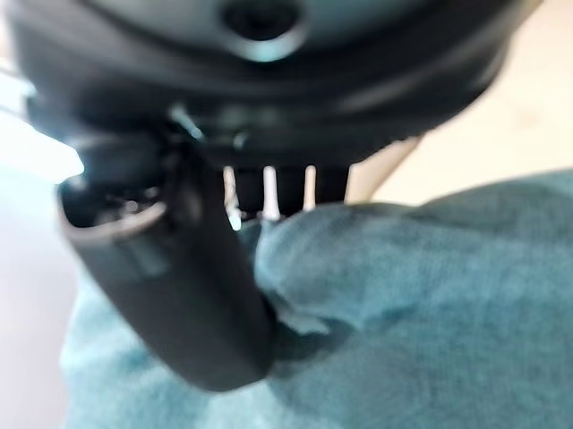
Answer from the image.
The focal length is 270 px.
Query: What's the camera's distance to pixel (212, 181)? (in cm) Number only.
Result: 6.7
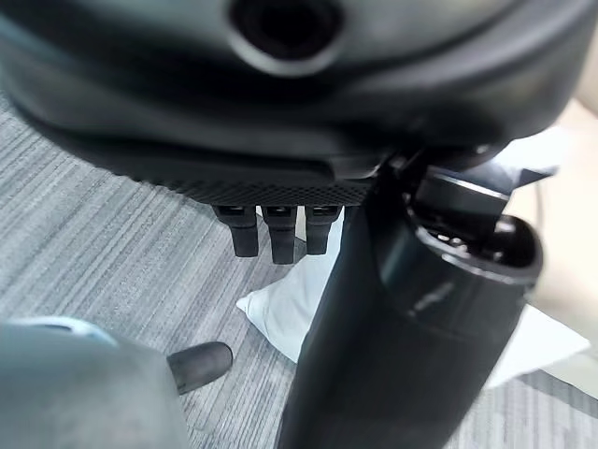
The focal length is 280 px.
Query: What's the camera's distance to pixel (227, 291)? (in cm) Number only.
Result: 58.3
